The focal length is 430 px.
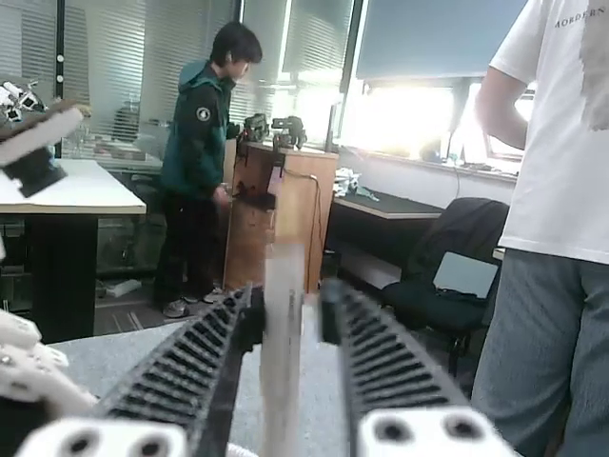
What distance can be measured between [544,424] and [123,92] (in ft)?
7.209

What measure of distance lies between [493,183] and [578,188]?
63.57 inches

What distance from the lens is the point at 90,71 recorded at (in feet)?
6.883

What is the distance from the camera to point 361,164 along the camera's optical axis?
275.4cm

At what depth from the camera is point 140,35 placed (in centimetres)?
218.1

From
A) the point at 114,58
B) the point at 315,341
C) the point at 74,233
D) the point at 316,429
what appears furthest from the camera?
the point at 114,58

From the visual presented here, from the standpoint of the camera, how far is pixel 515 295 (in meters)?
0.791

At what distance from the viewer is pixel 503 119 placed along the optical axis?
828 mm

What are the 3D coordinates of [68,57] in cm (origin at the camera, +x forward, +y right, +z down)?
(203.1, -107.4, -78.5)

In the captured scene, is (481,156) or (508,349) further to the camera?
(481,156)

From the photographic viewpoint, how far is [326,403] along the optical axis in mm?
548

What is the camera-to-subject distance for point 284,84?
2.712m

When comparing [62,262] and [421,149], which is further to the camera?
[421,149]

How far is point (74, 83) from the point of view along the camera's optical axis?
2.070m

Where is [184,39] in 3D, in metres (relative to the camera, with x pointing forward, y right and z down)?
(2.297, -0.605, -0.983)

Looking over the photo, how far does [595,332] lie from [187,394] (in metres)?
0.786

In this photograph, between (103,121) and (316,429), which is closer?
(316,429)

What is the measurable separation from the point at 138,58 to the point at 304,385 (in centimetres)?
209.9

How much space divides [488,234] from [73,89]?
200.8 centimetres

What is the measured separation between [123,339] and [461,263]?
152.3 cm

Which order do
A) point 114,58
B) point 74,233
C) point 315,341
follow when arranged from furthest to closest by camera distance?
point 114,58 > point 74,233 > point 315,341

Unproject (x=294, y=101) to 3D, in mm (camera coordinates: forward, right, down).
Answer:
(2766, -26, -792)

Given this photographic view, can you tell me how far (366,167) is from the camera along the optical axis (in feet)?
8.933
